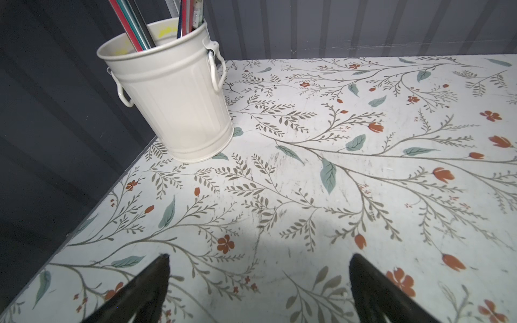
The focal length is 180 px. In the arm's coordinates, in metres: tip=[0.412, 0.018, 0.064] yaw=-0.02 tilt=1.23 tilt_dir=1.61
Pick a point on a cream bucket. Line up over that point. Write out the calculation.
Cream bucket: at (173, 106)
Where the gripper would land: (267, 288)
Offset right in the picture ≈ -0.076 m
Offset up in the picture ≈ 0.125 m
Picture right, in the arm's axes = (cos(yaw), sin(yaw)) = (cos(-0.02), sin(-0.02)) = (1.000, -0.020)
Picture up, in the arm's axes = (-sin(yaw), cos(yaw)) = (0.020, 1.000)
Move = offset right · picture right + offset up · picture up = -0.076 · (1.000, -0.020) + 0.125 · (0.020, 1.000) = (-0.073, 0.127) m
Goal = tip + move = (0.412, 0.018) + (-0.073, 0.127) = (0.339, 0.145) m
Length of the move = √((-0.073)² + 0.127²) = 0.146 m
Lined up before moving (within 0.02 m)? 0.146 ≥ 0.02, so no
